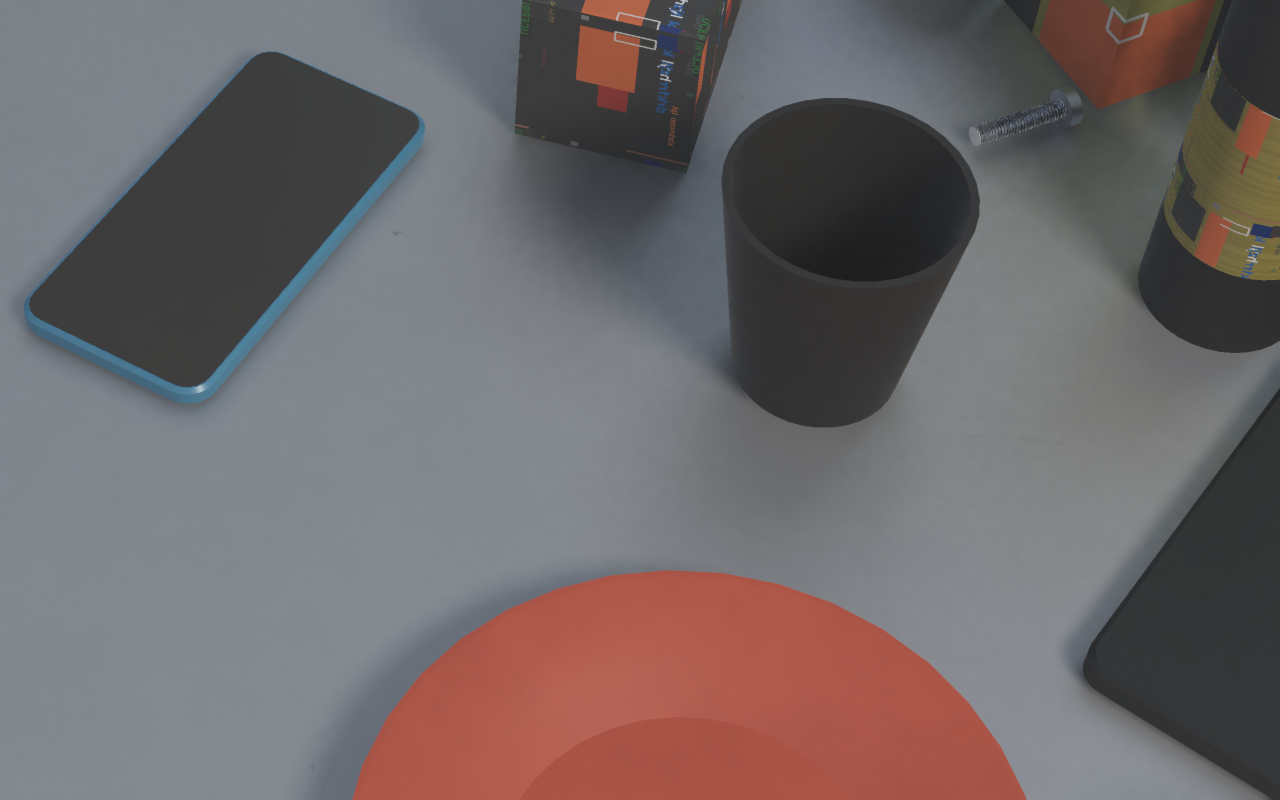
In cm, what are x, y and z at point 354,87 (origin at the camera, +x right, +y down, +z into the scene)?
(-10.7, -11.7, 96.4)

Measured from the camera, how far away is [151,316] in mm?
887

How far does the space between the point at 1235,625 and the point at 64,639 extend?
377 millimetres

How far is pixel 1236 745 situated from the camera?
0.81 metres

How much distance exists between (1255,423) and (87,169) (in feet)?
1.40

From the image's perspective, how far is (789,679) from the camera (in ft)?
2.67

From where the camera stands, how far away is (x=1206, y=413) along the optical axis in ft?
2.98

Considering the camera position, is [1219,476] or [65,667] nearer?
[65,667]

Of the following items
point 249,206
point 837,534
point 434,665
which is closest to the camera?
point 434,665

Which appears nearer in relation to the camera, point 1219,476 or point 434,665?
point 434,665

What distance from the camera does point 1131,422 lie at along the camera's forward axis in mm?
903

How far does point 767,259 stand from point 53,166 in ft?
0.93

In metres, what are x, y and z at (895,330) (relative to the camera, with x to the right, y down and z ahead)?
(0.084, -0.023, 0.843)

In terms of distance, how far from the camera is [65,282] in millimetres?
894

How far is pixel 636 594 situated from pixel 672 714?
40mm

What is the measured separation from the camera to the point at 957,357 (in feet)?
3.00

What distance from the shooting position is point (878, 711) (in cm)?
80.5
